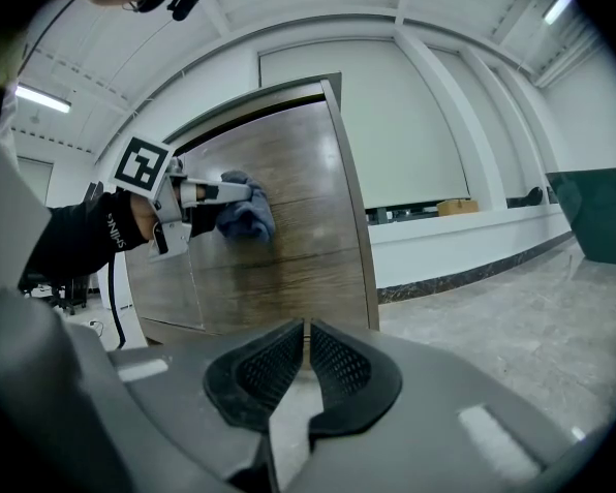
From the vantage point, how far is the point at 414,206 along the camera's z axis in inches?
35.87

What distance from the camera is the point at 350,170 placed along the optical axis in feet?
0.786

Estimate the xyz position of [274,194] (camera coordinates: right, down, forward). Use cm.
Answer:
(-6.1, -9.3, 26.8)

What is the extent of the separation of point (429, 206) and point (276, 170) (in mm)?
1119

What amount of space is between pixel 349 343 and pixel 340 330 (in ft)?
0.049

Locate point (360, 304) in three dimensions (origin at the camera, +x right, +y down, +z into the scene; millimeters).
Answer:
(88, 99, 248)

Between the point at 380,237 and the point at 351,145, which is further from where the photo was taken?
the point at 351,145

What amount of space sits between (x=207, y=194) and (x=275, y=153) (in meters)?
0.154

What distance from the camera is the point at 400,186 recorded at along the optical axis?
0.857m

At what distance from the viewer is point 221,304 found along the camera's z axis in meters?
0.296

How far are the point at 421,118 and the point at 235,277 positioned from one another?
1.506 m

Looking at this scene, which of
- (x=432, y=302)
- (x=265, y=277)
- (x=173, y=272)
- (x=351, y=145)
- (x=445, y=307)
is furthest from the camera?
(x=351, y=145)

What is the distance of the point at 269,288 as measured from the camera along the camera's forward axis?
0.276 metres

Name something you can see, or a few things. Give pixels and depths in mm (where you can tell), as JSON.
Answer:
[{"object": "cloth", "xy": [249, 219], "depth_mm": 222}, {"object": "door", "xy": [295, 260], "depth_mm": 265}, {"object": "black sleeve", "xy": [84, 240]}]

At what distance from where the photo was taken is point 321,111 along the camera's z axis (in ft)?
0.802

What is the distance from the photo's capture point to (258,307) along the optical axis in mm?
281

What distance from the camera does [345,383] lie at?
0.067 m

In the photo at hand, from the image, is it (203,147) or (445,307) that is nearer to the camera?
(203,147)
